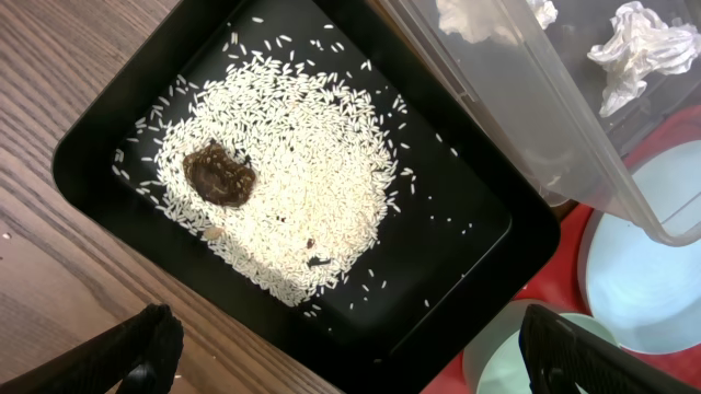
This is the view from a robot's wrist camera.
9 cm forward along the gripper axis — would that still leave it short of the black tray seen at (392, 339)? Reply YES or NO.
YES
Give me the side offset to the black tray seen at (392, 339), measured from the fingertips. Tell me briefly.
Roughly 3.3 cm to the right.
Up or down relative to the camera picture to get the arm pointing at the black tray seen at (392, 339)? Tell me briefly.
Looks like down.
